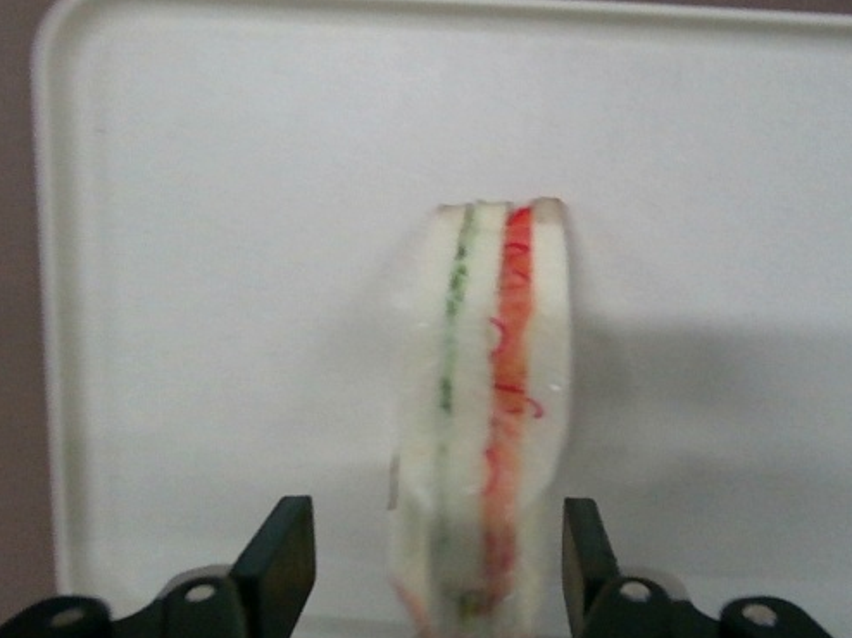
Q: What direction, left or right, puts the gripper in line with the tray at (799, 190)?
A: right
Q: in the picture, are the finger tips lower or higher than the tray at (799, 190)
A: lower
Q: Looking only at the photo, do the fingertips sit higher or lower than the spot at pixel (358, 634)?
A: higher
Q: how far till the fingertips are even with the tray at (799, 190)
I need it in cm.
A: 9.6
